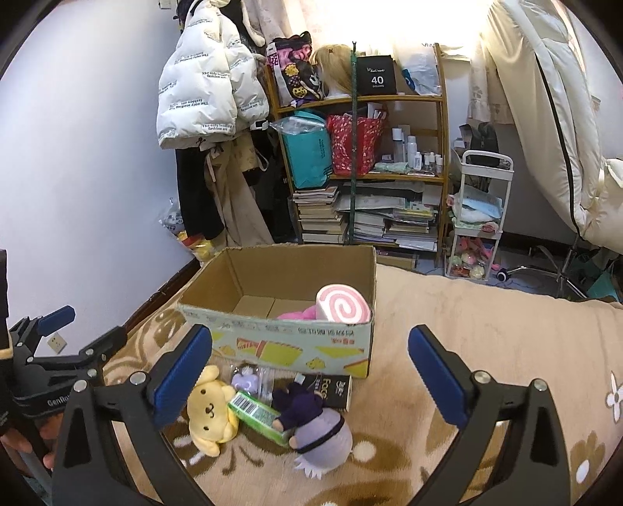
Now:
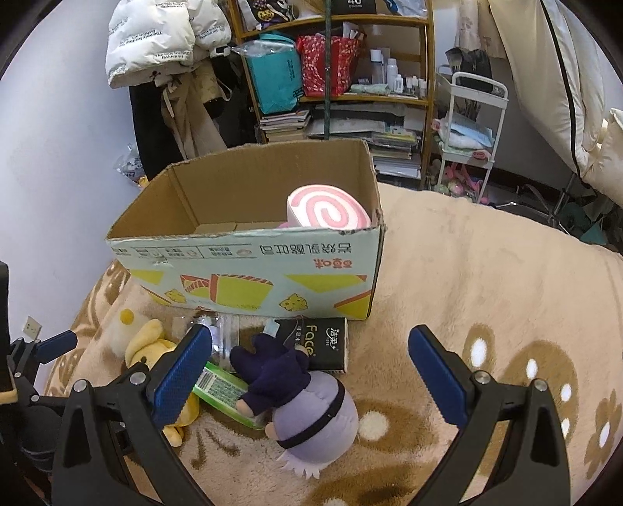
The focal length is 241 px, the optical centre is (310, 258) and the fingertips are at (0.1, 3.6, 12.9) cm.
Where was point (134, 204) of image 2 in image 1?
[197, 277]
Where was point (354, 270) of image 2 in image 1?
[356, 346]
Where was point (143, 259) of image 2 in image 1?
[210, 323]
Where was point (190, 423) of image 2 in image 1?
[228, 440]
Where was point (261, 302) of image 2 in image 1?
[293, 361]
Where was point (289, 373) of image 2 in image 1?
[308, 405]
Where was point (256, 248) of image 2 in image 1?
[296, 329]
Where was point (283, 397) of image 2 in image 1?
[303, 421]
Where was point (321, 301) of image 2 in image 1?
[334, 364]
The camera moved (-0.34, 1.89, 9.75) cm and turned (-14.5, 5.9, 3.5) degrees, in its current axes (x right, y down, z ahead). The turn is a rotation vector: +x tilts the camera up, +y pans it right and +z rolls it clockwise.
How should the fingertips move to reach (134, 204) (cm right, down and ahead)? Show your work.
Same point in image 1: (197, 277)
Lens distortion: too large to triangulate
Depth ≈ 20.6 cm
Right of the camera ≈ -19.2 cm
Down from the camera ≈ -5.9 cm
Offset = (right, down, depth) − fingertips = (-19.2, -5.9, 20.6) − (0.1, 3.6, 12.9) = (-19.3, -9.5, 7.7) cm
Between the fingers? no
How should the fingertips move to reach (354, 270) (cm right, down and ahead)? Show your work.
Same point in image 1: (356, 346)
Lens distortion: too large to triangulate
Depth ≈ 15.8 cm
Right of the camera = (x − centre x) × depth ÷ focal length = (354 − 310) × 15.8 ÷ 241 = 2.9 cm
Down from the camera = (y − centre y) × depth ÷ focal length = (270 − 258) × 15.8 ÷ 241 = 0.8 cm
Offset = (right, down, depth) − fingertips = (2.9, 0.8, 15.8) − (0.1, 3.6, 12.9) = (2.8, -2.8, 2.9) cm
Between the fingers? no
